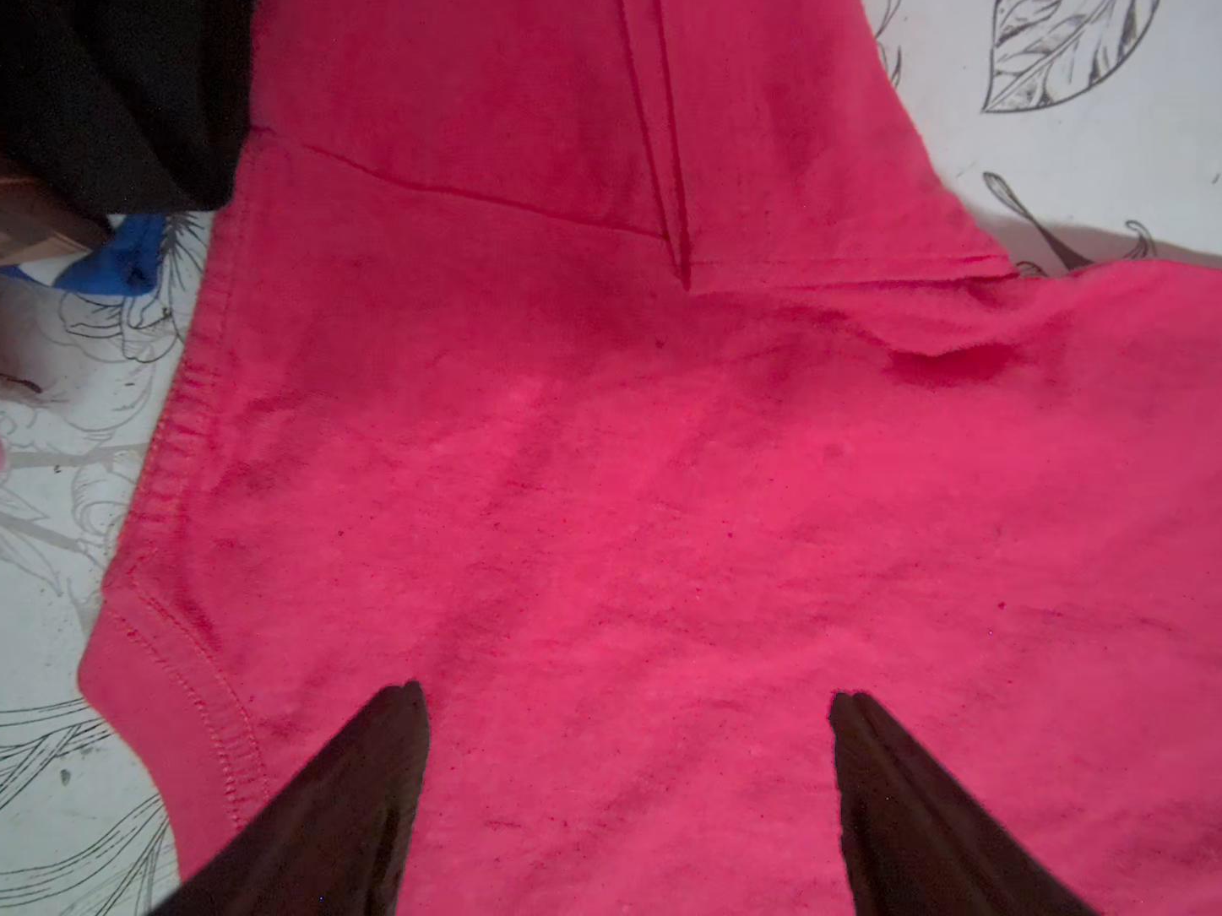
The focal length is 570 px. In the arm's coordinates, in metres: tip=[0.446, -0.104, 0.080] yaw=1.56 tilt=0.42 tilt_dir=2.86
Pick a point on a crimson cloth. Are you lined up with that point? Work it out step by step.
Crimson cloth: at (641, 436)
Where the gripper would land: (605, 574)
Offset right in the image: about 0.011 m
Offset up in the image: about 0.037 m
Image right, in the arm's axes = (cos(yaw), sin(yaw)) = (cos(1.56), sin(1.56)) = (0.011, 1.000)
Image up, in the arm's axes = (-sin(yaw), cos(yaw)) = (-1.000, 0.011)
Move = offset right * image right + offset up * image up = 0.011 * (0.011, 1.000) + 0.037 * (-1.000, 0.011) = (-0.037, 0.011) m
Target = tip + move = (0.446, -0.104) + (-0.037, 0.011) = (0.409, -0.093) m
Length of the move = sqrt((-0.037)^2 + 0.011^2) = 0.039 m
Lined up (within 0.02 m)? 0.039 >= 0.02, so no
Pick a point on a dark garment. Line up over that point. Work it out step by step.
Dark garment: at (67, 27)
Where the gripper would land: (605, 574)
Offset right in the image: about -0.106 m
Offset up in the image: about 0.118 m
Image right, in the arm's axes = (cos(yaw), sin(yaw)) = (cos(1.56), sin(1.56)) = (0.011, 1.000)
Image up, in the arm's axes = (-sin(yaw), cos(yaw)) = (-1.000, 0.011)
Move = offset right * image right + offset up * image up = -0.106 * (0.011, 1.000) + 0.118 * (-1.000, 0.011) = (-0.119, -0.105) m
Target = tip + move = (0.446, -0.104) + (-0.119, -0.105) = (0.327, -0.209) m
Length of the move = sqrt((-0.119)^2 + (-0.105)^2) = 0.159 m
Lined up before moving (within 0.02 m)? 0.159 >= 0.02, so no
